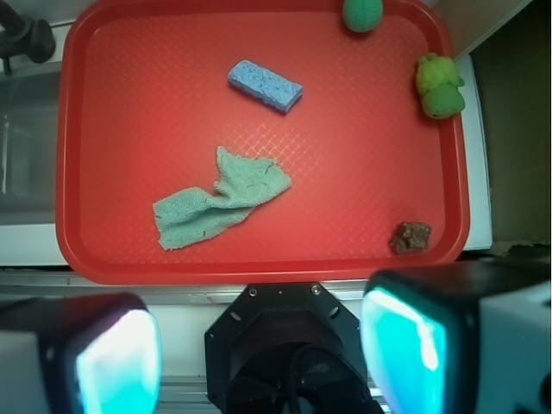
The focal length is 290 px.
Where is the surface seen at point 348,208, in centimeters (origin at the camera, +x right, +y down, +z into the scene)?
(8.6, -0.3, 28.5)

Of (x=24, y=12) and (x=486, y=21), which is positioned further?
(x=24, y=12)

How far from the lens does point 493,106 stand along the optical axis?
283 mm

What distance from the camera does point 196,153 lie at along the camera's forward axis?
0.29m

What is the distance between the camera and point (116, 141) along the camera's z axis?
0.942 ft

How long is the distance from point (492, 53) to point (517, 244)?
20.3 centimetres

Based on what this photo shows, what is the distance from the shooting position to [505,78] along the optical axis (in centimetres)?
26.3

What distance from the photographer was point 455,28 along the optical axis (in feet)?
0.89

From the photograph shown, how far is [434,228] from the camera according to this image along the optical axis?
0.28 metres

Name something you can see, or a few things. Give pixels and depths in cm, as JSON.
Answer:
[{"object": "pale teal cloth", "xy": [220, 201], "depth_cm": 26.5}, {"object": "red tray", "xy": [73, 172], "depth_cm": 27.9}, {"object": "blue sponge", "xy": [266, 84], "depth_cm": 27.7}]

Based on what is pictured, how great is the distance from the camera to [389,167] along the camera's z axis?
0.941ft

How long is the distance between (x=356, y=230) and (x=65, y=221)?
0.944 feet

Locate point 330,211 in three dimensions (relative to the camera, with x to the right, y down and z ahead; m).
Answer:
(0.069, 0.001, 0.285)

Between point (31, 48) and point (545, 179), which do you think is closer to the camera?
point (545, 179)

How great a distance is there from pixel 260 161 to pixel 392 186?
0.14 meters

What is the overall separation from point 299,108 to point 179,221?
0.17 meters

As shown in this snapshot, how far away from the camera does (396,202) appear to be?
0.28 metres
